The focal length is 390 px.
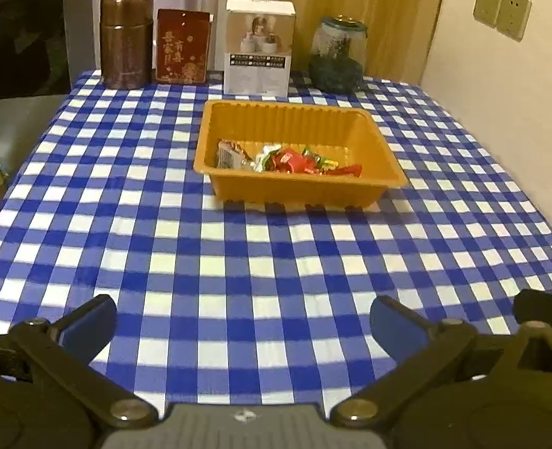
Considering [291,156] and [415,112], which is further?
[415,112]

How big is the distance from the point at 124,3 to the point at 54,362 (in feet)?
2.46

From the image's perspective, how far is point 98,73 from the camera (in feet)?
2.56

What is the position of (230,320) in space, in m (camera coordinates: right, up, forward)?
(-0.044, -0.095, 0.374)

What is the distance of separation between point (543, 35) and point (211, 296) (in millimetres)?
717

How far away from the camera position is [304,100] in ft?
2.56

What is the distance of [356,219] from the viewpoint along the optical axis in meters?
0.52

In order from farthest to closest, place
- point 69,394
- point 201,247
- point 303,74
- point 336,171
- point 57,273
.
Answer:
point 303,74
point 336,171
point 201,247
point 57,273
point 69,394

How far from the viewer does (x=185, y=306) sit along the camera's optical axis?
37.8 centimetres

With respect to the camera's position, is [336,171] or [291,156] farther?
[291,156]

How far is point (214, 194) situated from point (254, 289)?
0.17 meters

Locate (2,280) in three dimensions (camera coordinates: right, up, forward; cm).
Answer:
(-29.9, -6.6, 34.8)

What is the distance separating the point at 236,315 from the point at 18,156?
97.7cm

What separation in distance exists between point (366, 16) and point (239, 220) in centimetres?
65.1

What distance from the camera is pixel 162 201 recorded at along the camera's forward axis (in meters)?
0.49

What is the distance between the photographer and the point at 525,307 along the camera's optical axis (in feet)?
0.55

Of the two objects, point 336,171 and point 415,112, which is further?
point 415,112

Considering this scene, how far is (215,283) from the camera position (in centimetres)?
40.9

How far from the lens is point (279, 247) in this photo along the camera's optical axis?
0.47 meters

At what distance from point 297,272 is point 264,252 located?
0.156 feet

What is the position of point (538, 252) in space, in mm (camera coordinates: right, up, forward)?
(420, -49, 514)

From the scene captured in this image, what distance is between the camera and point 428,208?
559mm

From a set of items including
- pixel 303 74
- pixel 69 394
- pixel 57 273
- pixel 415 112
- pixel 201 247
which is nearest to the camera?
pixel 69 394
